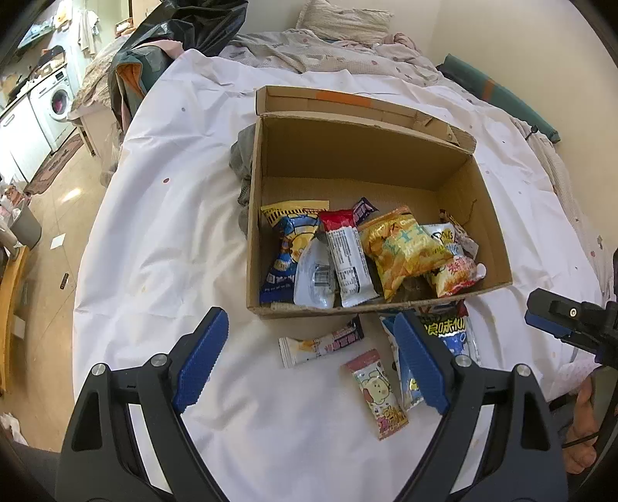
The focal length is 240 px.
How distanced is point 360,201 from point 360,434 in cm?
27.3

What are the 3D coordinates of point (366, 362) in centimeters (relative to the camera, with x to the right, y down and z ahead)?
(5.6, 11.5, 21.5)

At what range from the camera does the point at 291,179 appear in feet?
0.997

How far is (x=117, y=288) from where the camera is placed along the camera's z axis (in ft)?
0.737

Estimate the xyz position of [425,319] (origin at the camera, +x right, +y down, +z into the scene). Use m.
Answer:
(0.116, 0.072, 0.212)

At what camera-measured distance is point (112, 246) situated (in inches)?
9.34

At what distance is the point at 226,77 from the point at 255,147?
1.543 feet

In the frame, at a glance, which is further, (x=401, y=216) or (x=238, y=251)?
(x=238, y=251)

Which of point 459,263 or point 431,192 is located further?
point 431,192

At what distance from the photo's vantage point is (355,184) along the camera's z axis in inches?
12.53

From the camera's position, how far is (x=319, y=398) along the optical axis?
7.72 inches

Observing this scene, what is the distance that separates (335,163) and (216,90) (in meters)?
0.383

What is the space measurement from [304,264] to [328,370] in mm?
110

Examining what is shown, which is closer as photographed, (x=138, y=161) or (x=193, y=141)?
(x=138, y=161)

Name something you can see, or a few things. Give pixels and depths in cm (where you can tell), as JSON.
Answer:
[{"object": "washing machine", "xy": [58, 100]}, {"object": "grey cloth", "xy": [241, 162], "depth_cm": 32.4}, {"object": "open cardboard box", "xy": [359, 154], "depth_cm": 26.8}, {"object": "pillow", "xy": [343, 19]}, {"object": "yellow chip bag", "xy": [406, 251], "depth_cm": 21.2}, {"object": "white bar", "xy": [320, 344], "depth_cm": 21.5}]

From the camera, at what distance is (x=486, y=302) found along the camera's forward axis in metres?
0.267

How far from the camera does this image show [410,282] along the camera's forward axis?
256 millimetres

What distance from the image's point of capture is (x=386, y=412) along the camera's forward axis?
183 mm
